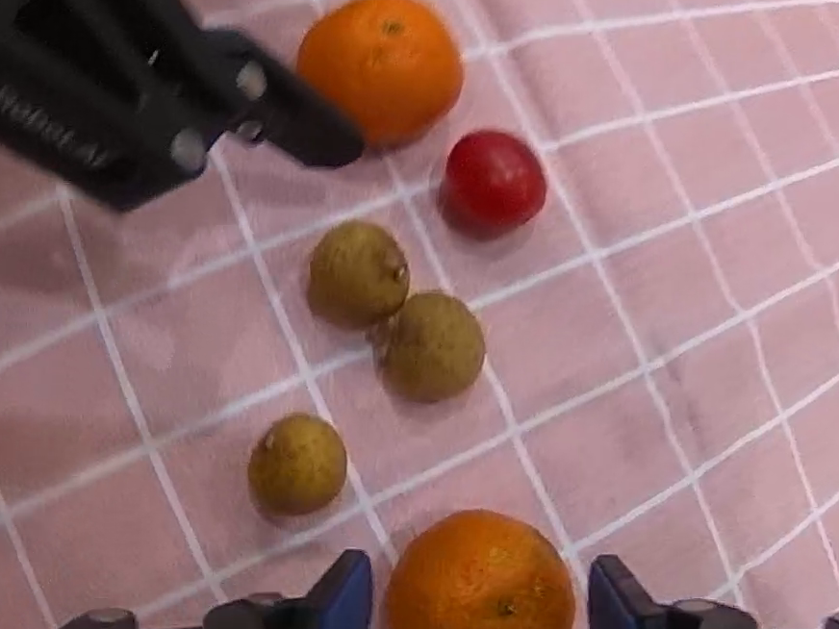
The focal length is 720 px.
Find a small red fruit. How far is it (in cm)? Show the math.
Position in the image: (496, 188)
Endpoints: (485, 234), (506, 133)
Size in pixels = √((506 − 485)² + (234 − 133)²) = 103 px
True size ≈ 3.0 cm
Depth = focal length × true size ÷ size in pixels = 720 × 3.0 ÷ 103 = 21.0 cm
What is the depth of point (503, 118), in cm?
21.9
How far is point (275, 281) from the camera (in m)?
0.19
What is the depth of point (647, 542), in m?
0.22
